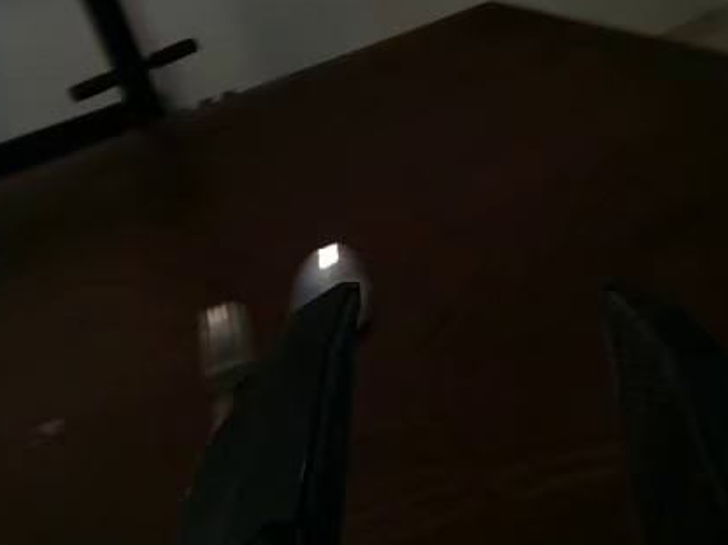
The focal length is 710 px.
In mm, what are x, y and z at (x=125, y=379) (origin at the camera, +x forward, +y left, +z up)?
(358, 116, -52)

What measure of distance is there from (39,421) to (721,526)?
33.9cm

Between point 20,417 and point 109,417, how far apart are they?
50mm

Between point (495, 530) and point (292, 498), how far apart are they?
186 millimetres

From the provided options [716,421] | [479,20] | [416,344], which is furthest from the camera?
[479,20]

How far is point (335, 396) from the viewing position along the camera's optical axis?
3.28 inches

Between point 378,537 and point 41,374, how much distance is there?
8.72 inches

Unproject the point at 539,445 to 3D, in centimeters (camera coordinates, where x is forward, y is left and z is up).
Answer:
(25.9, -6.4, -6.3)

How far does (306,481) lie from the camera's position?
0.071 meters

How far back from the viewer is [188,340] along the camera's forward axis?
373 millimetres

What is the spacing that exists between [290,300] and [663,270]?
0.188 m

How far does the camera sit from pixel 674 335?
0.088 m

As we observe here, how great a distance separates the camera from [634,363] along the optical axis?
0.307ft

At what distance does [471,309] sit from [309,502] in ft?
0.891

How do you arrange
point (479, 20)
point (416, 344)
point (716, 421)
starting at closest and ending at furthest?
point (716, 421)
point (416, 344)
point (479, 20)

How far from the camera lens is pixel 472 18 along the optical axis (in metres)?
0.772

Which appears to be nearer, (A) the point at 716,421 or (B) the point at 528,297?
(A) the point at 716,421

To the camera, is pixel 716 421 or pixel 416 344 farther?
pixel 416 344

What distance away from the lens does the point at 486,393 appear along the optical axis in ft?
0.946

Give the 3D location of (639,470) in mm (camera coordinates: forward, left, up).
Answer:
(89, -35, -25)

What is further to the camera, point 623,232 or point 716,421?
point 623,232

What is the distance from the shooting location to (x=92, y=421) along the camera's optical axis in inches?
13.31

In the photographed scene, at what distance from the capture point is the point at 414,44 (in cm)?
74.6
